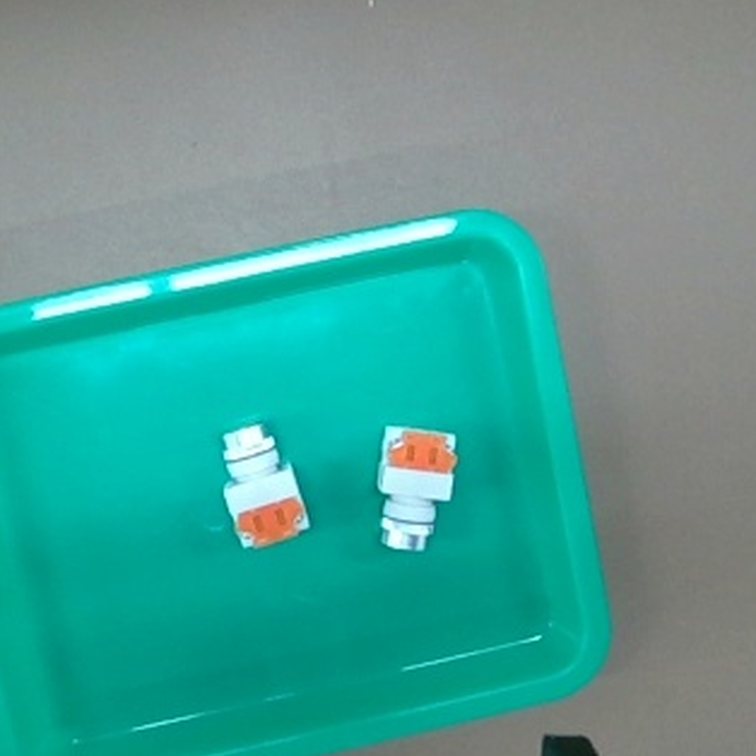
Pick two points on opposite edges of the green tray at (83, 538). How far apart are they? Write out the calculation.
Real span: about 26.0 cm
Edge pixels: (208, 262), (315, 754)
Span in the image = sqrt((315 - 208)^2 + (754 - 262)^2) = 504 px
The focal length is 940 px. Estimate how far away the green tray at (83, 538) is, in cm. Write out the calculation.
Depth = focal length * real span / span in the image = 940 * 26.0 / 504 = 48.5 cm
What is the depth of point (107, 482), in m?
0.501
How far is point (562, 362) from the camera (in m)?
0.485
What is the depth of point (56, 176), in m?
0.491
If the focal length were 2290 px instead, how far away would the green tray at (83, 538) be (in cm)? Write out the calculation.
Depth = focal length * real span / span in the image = 2290 * 26.0 / 504 = 118.1 cm
